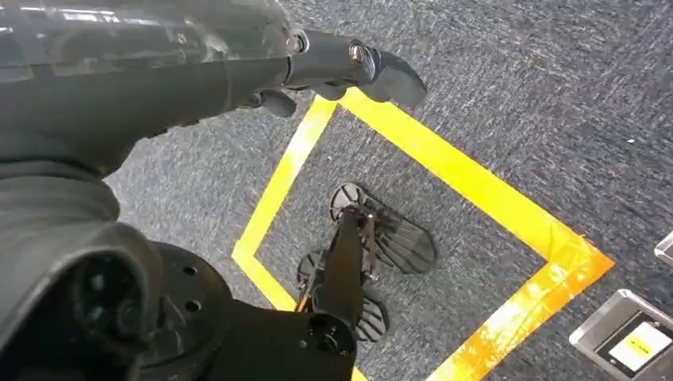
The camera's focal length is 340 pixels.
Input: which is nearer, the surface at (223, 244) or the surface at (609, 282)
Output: the surface at (609, 282)
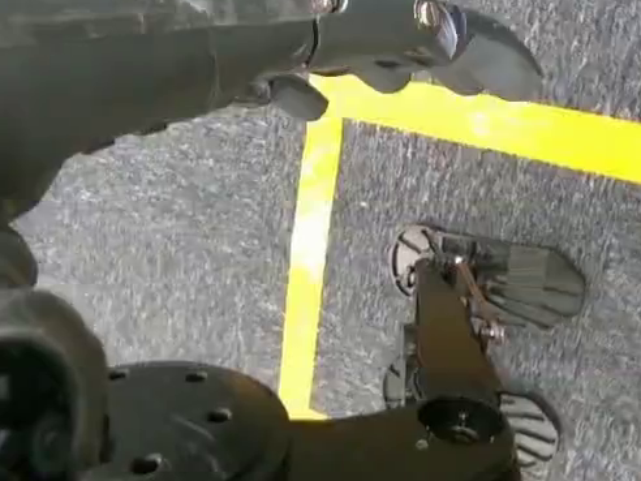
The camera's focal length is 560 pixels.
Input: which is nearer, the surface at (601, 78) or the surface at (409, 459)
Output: the surface at (409, 459)
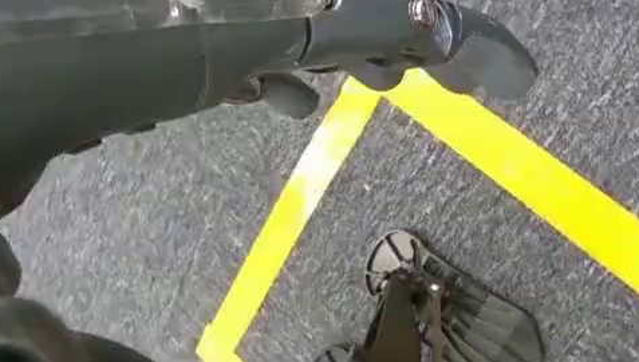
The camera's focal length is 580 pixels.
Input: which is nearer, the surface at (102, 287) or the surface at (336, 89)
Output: the surface at (336, 89)
